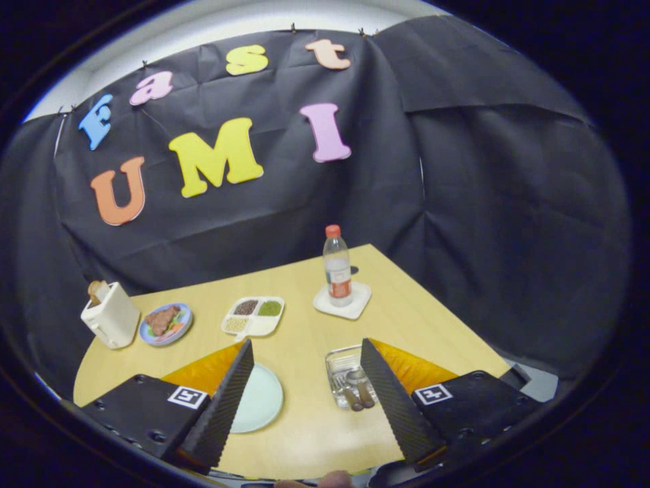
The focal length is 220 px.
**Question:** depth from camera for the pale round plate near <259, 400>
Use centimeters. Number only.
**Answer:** 27.8

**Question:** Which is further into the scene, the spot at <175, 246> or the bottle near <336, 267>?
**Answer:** spot at <175, 246>

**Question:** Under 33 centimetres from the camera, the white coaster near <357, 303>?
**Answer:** No.

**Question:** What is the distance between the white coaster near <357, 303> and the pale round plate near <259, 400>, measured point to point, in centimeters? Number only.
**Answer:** 35.4

